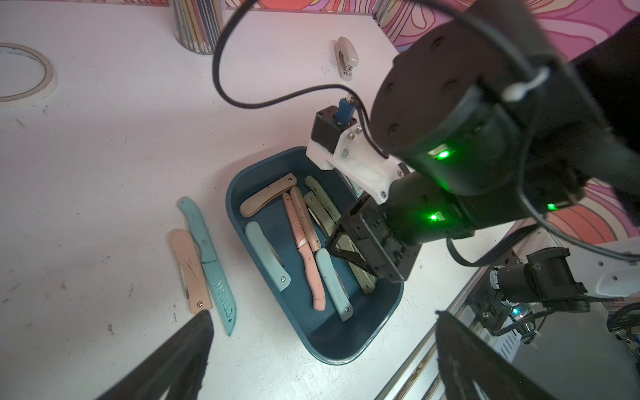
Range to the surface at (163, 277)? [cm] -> 25.6 cm
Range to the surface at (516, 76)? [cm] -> 8.1 cm
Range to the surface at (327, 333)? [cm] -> 28.7 cm
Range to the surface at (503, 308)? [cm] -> 40.2 cm
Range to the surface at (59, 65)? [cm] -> 30.5 cm
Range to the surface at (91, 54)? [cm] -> 32.9 cm
